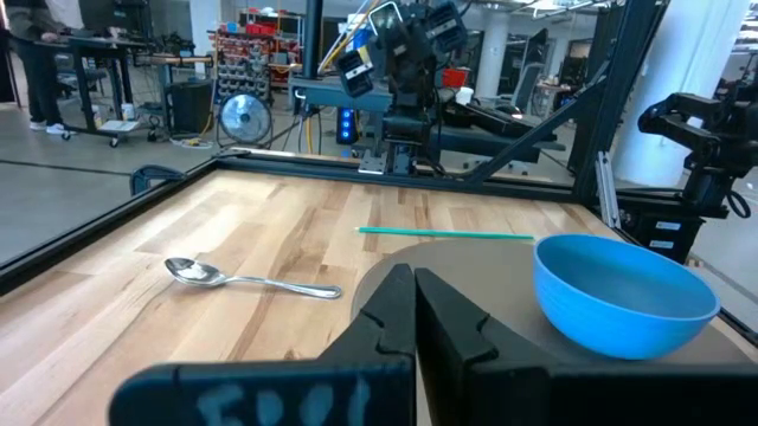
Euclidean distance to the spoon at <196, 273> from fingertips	0.320 m
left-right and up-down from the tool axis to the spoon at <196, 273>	left 0.189 m, down 0.121 m
